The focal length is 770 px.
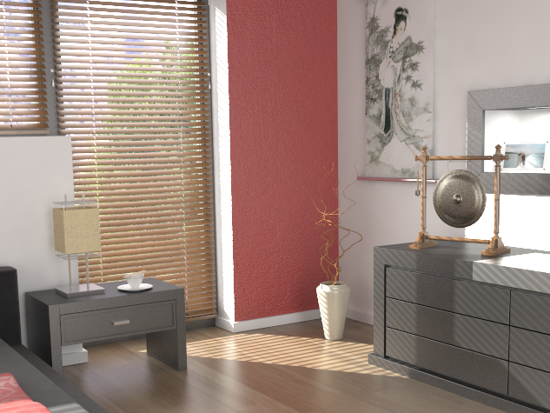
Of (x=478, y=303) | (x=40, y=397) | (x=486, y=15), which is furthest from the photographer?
(x=486, y=15)

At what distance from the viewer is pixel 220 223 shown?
4733mm

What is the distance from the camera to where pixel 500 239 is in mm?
3609

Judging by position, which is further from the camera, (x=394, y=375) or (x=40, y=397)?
(x=394, y=375)

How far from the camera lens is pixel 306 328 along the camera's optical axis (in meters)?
4.74

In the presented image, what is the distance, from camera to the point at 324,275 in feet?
16.5

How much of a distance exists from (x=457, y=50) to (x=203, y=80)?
58.5 inches

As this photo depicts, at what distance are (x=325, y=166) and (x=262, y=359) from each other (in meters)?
1.45

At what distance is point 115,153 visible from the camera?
4.43 m

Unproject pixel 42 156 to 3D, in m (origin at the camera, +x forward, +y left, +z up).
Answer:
(3.86, 1.18, 0.25)

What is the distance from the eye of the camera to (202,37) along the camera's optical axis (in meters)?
4.68

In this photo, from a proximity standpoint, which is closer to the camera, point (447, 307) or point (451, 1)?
point (447, 307)

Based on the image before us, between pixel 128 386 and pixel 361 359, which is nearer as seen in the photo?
pixel 128 386

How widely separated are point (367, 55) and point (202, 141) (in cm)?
111

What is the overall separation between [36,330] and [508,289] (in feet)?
7.17

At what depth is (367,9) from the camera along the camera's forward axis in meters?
4.68

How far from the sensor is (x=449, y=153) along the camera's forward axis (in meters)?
4.21

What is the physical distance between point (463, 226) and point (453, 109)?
0.76 meters

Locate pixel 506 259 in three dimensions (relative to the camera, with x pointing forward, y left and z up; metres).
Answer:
(3.40, -1.00, -0.23)

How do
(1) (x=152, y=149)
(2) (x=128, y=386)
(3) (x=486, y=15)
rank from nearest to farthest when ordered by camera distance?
(2) (x=128, y=386), (3) (x=486, y=15), (1) (x=152, y=149)

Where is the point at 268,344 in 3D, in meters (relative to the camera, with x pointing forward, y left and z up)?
(4.36, 0.03, -0.79)

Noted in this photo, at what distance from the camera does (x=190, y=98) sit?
4627 mm

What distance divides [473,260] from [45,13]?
2558 millimetres
